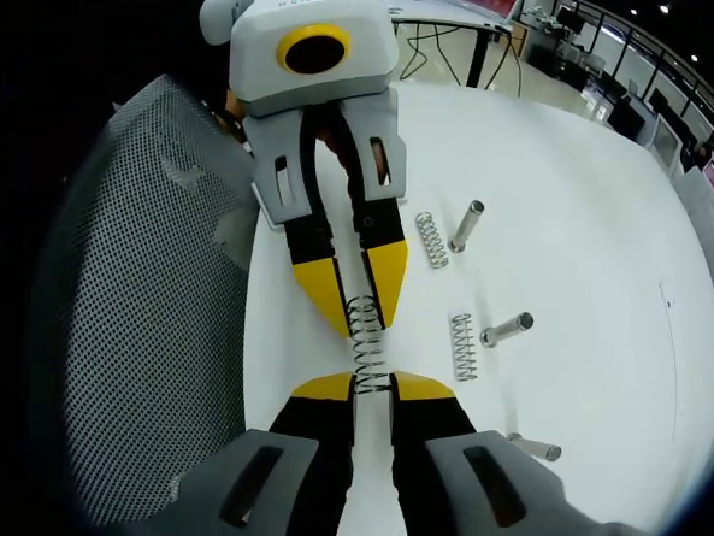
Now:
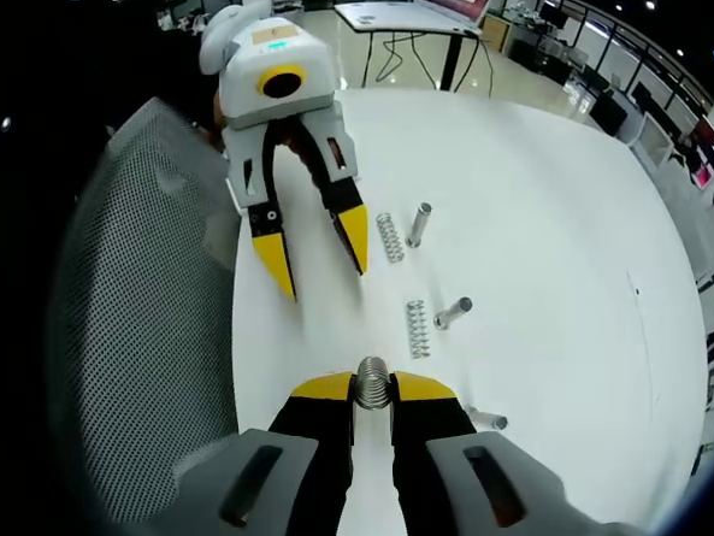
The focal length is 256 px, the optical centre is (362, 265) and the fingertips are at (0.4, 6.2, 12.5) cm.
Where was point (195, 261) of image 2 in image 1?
[206, 259]
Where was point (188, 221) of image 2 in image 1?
[196, 212]
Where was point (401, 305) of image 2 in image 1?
[445, 319]
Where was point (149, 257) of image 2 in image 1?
[152, 250]
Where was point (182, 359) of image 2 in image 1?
[186, 363]
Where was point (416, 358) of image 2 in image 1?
[461, 381]
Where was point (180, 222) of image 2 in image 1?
[186, 213]
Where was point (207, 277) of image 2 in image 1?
[219, 277]
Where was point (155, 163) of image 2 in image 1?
[161, 145]
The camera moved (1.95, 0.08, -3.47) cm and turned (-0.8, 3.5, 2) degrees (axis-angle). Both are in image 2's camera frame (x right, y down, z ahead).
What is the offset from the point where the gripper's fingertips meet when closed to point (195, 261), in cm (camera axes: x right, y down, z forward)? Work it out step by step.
Match in image 1: (206, 259)
Lens distortion: too large to triangulate
Depth by eye ≈ 22.4 cm
Right of the camera ≈ -17.3 cm
Down from the camera ≈ -0.3 cm
Offset = (right, down, depth) - fingertips = (-17.3, -0.3, 22.4) - (0.4, 6.2, 12.5) = (-17.7, -6.5, 9.9) cm
Between the fingers? no
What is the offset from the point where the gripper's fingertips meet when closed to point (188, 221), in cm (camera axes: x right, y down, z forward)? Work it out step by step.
Match in image 1: (196, 212)
Lens distortion: too large to triangulate
Depth by eye ≈ 22.0 cm
Right of the camera ≈ -18.2 cm
Down from the camera ≈ -4.6 cm
Offset = (right, down, depth) - fingertips = (-18.2, -4.6, 22.0) - (0.4, 6.2, 12.5) = (-18.6, -10.8, 9.5) cm
Between the fingers? no
